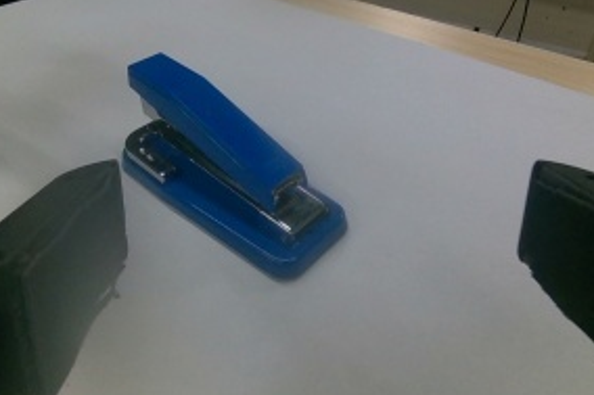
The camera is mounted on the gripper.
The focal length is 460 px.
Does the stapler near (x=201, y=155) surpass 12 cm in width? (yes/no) no
